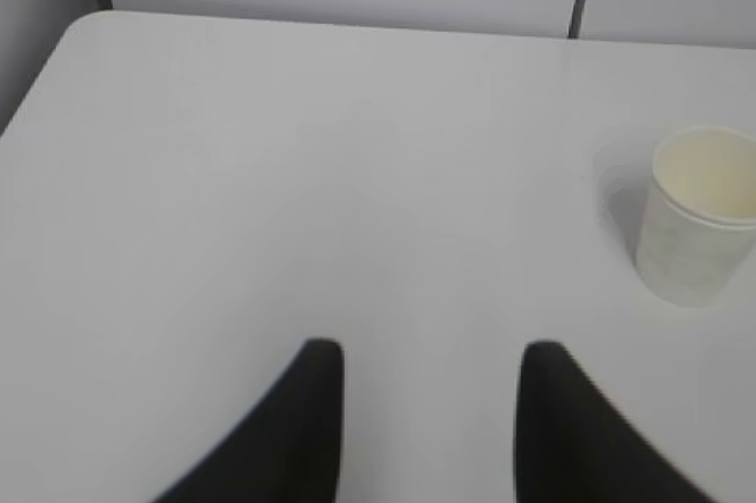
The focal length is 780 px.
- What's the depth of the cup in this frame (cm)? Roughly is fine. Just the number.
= 46
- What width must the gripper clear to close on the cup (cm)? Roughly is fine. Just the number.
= 6
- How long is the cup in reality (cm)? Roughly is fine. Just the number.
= 10
